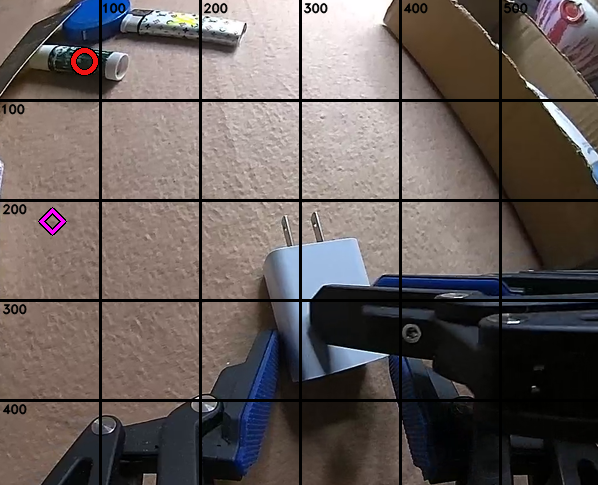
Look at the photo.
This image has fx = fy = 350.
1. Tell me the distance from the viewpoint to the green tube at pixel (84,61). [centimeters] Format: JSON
{"estimate_cm": 14.6}
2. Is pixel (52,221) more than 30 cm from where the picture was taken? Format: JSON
{"estimate": false}
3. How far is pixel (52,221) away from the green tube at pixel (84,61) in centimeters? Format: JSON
{"estimate_cm": 9.2}
